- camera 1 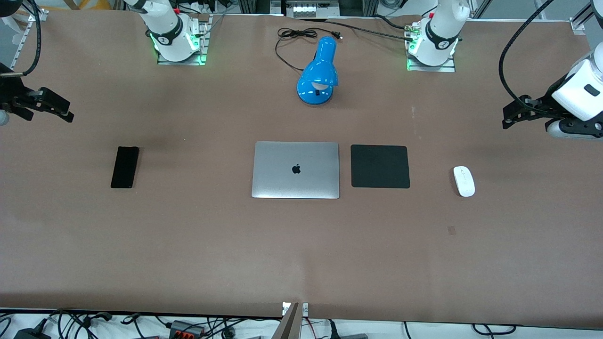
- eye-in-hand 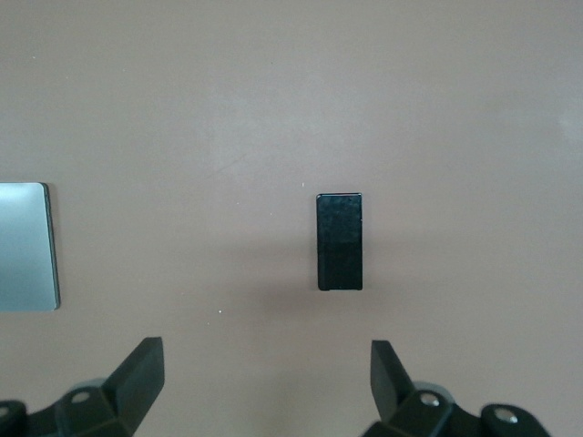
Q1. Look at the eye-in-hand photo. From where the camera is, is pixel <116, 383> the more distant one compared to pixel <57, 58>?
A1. No.

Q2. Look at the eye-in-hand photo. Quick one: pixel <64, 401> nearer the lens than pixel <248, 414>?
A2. Yes.

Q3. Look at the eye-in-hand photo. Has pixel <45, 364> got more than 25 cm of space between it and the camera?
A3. Yes.

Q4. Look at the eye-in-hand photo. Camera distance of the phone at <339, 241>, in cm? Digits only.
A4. 56.1

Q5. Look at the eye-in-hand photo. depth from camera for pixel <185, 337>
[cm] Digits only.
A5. 59.1

